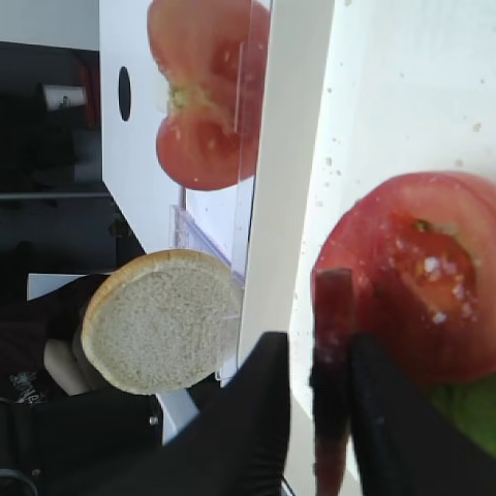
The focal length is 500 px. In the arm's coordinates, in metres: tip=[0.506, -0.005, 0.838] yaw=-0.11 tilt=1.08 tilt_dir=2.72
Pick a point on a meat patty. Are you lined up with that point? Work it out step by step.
Meat patty: at (333, 309)
Where the gripper would land if it went straight down: (429, 349)
Gap right in the picture ~ 0.008 m (measured in the arm's xy plane; from this camera angle, the point appears left of the landing spot)
Gap up in the picture ~ 0.017 m
Picture right, in the arm's axes = (cos(yaw), sin(yaw)) = (cos(-0.11), sin(-0.11)) = (0.994, -0.110)
Picture up, in the arm's axes = (-sin(yaw), cos(yaw)) = (0.110, 0.994)
Move = gap right * picture right + gap up * picture up = 0.008 * (0.994, -0.110) + 0.017 * (0.110, 0.994) = (0.010, 0.016) m
New position = tip + move = (0.506, -0.005) + (0.010, 0.016) = (0.516, 0.011) m
Length of the move = sqrt(0.010**2 + 0.016**2) = 0.019 m
Lined up (within 0.02 m)? 0.019 < 0.02, so yes
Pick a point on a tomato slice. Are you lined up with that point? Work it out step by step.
Tomato slice: at (474, 274)
Where the gripper would land if it went straight down: (429, 349)
Gap right in the picture ~ 0.014 m
Gap up in the picture ~ 0.023 m
Picture right, in the arm's axes = (cos(yaw), sin(yaw)) = (cos(-0.11), sin(-0.11)) = (0.994, -0.110)
Picture up, in the arm's axes = (-sin(yaw), cos(yaw)) = (0.110, 0.994)
Move = gap right * picture right + gap up * picture up = 0.014 * (0.994, -0.110) + 0.023 * (0.110, 0.994) = (0.016, 0.021) m
New position = tip + move = (0.506, -0.005) + (0.016, 0.021) = (0.522, 0.016) m
Length of the move = sqrt(0.016**2 + 0.021**2) = 0.026 m
Lined up (within 0.02 m)? 0.026 >= 0.02, so no
